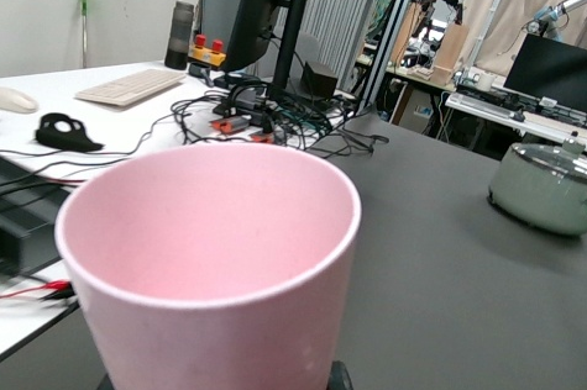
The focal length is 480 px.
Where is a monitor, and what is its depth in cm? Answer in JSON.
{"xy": [575, 77], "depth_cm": 257.8}
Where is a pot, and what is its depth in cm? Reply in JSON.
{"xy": [550, 188], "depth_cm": 101.9}
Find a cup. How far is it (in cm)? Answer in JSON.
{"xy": [208, 253], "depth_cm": 15.6}
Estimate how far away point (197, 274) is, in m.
0.158
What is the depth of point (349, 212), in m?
0.114
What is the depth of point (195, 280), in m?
0.158
